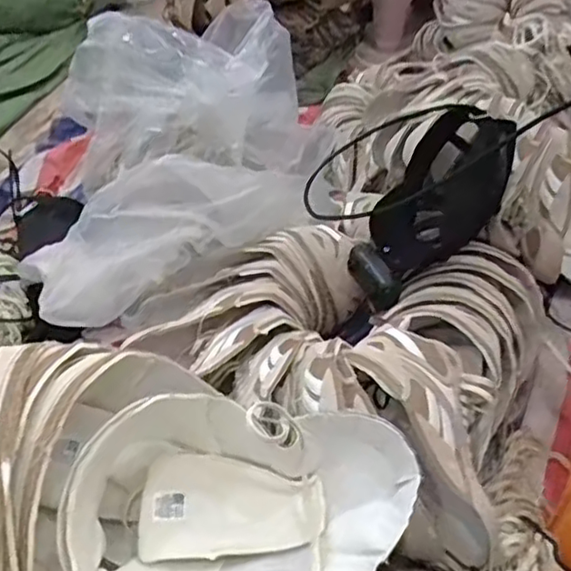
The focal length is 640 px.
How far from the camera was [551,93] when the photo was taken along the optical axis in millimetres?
1011

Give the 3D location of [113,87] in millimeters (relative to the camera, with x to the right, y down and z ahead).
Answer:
(-272, -312, 1007)

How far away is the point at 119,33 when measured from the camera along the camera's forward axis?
1003mm

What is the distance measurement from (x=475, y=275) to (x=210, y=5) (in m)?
0.879

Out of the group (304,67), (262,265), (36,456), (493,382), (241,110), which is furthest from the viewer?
(304,67)

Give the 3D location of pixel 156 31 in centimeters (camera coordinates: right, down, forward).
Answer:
(-20.0, -39.5, 98.9)

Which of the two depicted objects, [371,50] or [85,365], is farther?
[371,50]

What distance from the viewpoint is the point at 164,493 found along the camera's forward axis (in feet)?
1.671

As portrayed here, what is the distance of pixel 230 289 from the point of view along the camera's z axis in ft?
2.798

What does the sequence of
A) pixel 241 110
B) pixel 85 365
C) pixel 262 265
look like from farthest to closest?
pixel 241 110, pixel 262 265, pixel 85 365

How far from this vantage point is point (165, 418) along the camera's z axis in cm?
52.8

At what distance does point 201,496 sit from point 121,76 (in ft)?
2.340

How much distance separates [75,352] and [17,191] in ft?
2.404

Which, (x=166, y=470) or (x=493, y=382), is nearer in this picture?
(x=166, y=470)

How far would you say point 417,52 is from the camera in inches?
54.24

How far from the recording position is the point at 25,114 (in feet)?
4.797

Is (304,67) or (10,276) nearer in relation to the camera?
(10,276)

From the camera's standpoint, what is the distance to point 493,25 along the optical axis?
1.041 metres

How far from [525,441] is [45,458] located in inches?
23.91

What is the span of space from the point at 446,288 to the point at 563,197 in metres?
0.203

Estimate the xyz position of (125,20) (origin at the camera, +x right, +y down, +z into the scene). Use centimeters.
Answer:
(-25.5, -42.1, 101.0)

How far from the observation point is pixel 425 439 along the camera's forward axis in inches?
26.19

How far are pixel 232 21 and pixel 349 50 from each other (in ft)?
1.791
